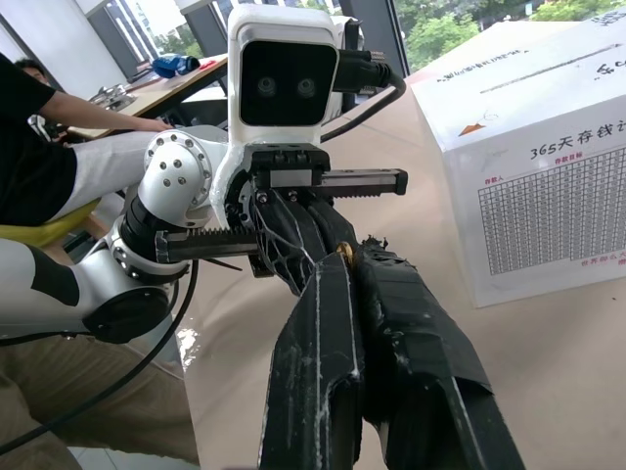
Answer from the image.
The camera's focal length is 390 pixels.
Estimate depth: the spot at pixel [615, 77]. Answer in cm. Somewhere near 21.2 cm.
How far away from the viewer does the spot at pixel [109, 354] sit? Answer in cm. Depth: 70.1 cm.
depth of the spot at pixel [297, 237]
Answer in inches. Depth: 5.1 in.
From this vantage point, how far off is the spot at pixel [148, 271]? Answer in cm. Its depth is about 30.2 cm.
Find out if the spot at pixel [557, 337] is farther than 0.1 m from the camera Yes.
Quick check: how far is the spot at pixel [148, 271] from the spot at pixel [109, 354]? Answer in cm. Around 50.1 cm.
